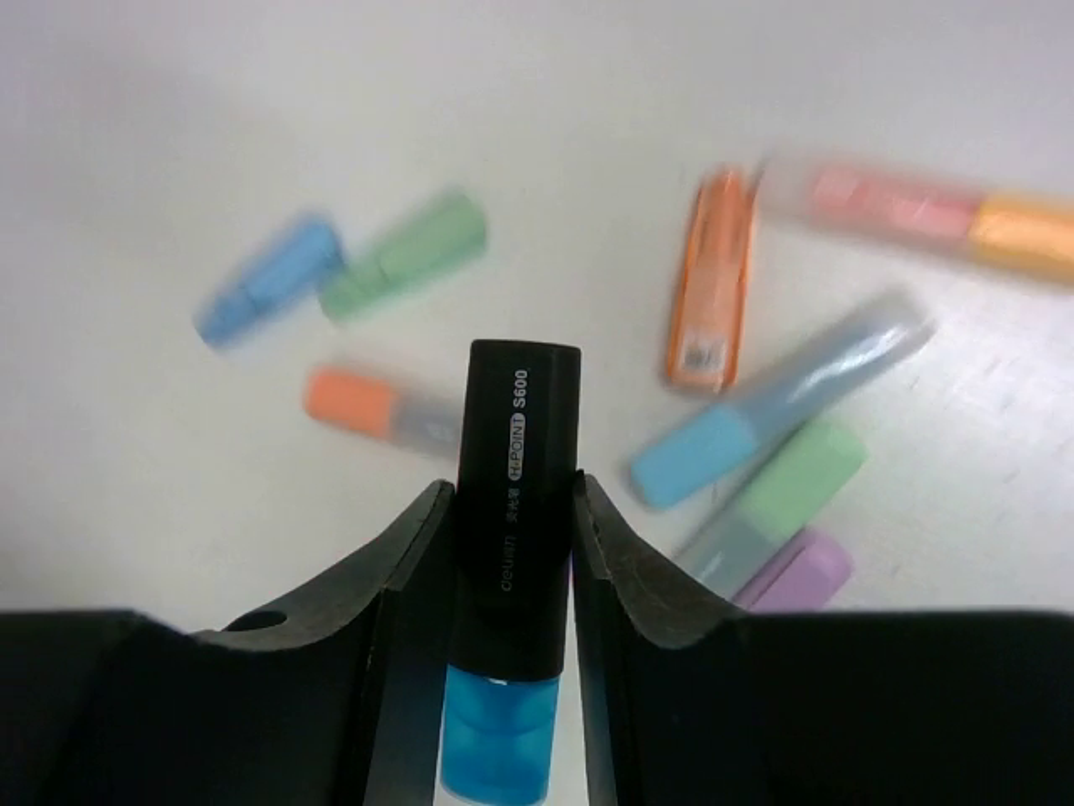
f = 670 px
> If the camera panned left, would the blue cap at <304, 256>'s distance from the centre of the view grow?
No
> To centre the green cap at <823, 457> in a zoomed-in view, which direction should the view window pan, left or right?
Right
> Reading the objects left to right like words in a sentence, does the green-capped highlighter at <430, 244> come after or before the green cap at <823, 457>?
Before
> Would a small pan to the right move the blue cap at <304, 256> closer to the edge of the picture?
Yes
